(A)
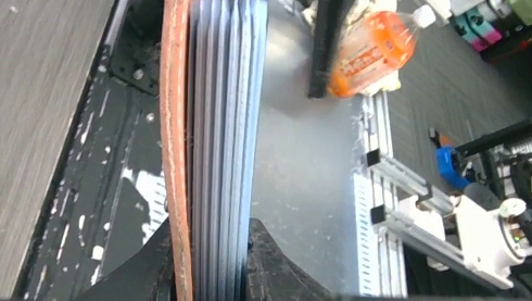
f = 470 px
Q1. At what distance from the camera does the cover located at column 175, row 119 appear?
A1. 9 cm

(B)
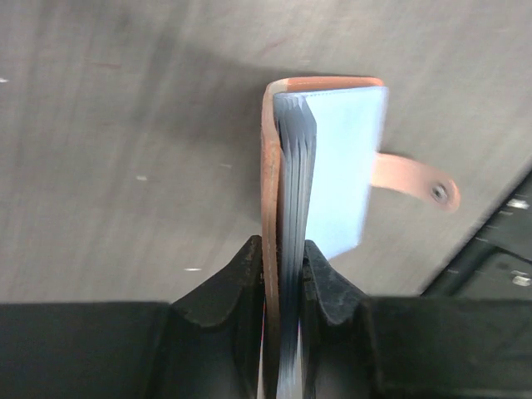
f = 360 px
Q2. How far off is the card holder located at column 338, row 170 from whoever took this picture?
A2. 19 cm

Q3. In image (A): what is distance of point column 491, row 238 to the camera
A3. 94 cm

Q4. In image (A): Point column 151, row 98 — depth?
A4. 56 cm

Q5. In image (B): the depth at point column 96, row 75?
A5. 17 cm

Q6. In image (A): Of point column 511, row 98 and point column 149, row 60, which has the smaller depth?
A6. Point column 149, row 60

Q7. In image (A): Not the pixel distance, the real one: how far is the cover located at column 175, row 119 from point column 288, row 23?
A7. 80 cm

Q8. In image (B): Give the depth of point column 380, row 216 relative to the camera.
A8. 23 cm

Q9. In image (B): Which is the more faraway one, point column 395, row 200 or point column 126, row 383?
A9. Point column 395, row 200

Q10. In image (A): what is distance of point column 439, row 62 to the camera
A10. 387 cm

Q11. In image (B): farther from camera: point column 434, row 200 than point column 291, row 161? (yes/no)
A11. Yes

